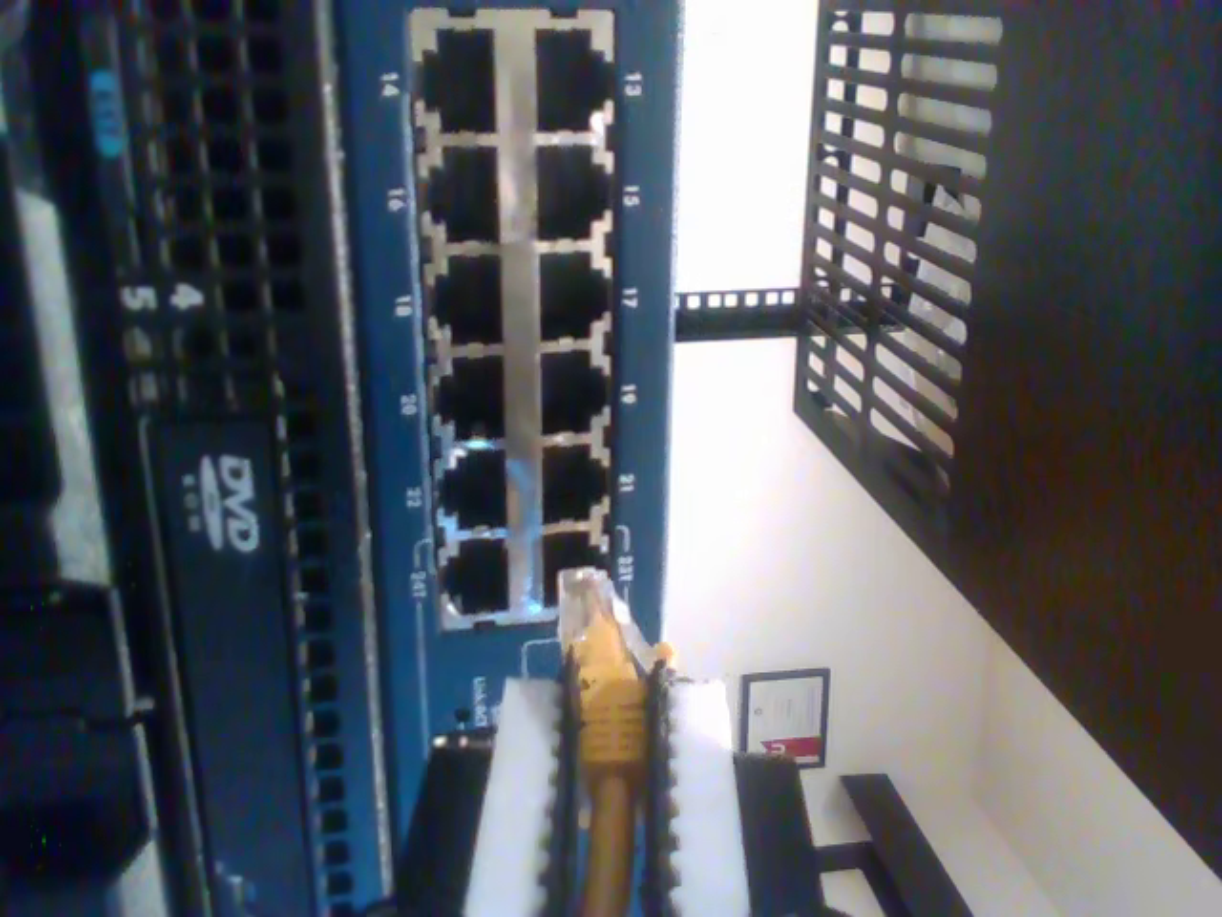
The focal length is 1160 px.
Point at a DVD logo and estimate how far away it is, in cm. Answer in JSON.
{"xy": [226, 478], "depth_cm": 15.3}
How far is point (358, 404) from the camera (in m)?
0.159
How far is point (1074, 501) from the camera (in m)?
0.356
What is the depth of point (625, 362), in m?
0.168
